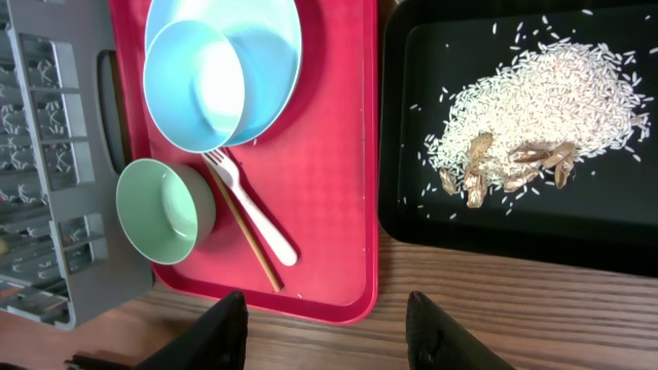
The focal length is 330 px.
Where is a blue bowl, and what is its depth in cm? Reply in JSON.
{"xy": [192, 67], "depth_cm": 35.4}
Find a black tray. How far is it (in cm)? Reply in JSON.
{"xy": [586, 225], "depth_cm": 25.8}
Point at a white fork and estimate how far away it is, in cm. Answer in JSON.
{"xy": [218, 159], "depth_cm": 36.7}
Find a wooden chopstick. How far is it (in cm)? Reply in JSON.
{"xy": [252, 241], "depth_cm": 37.3}
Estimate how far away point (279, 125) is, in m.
0.338
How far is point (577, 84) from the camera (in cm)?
24.0
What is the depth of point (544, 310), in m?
0.285
